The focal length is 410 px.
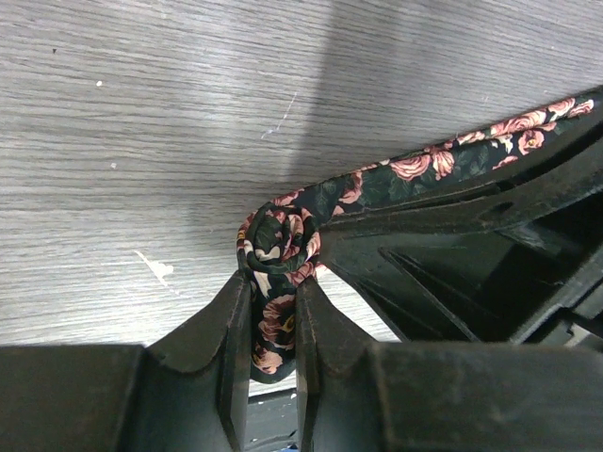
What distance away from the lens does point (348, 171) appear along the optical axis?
201 mm

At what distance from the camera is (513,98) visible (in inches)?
8.92

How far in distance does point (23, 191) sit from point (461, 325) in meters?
0.159

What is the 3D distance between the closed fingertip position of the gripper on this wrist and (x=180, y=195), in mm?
55

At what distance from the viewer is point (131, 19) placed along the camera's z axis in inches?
5.19

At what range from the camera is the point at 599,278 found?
0.099 m

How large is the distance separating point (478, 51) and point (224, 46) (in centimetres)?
12.6

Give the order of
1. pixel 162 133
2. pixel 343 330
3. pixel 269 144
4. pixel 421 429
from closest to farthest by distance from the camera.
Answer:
pixel 421 429 < pixel 343 330 < pixel 162 133 < pixel 269 144

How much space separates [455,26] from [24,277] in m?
0.215

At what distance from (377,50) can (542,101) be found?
12.0 centimetres

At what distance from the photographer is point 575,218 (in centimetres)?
10.3

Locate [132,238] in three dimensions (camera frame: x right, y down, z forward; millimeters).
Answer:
(-72, 5, 169)

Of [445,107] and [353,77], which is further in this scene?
[445,107]

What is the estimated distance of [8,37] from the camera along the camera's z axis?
0.392 feet

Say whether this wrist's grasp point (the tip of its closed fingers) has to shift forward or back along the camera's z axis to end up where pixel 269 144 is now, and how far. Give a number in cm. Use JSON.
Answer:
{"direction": "forward", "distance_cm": 2.7}

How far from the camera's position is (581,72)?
241 mm

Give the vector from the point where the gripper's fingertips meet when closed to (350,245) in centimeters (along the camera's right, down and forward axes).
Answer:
(2.9, -1.2, 0.6)

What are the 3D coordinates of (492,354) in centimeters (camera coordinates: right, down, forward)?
(1.6, 1.1, 3.5)

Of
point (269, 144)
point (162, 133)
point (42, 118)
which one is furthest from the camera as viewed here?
point (269, 144)

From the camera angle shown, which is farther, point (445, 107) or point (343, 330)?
point (445, 107)

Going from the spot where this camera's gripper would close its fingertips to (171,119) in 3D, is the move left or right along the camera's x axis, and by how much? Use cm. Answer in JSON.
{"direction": "left", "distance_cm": 3.9}

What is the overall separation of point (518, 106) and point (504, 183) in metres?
0.124

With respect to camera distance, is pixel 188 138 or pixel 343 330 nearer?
pixel 343 330

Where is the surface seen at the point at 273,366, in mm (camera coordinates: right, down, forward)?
(-10, 50, 144)

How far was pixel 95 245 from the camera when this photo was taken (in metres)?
0.163

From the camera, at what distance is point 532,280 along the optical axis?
0.120 m
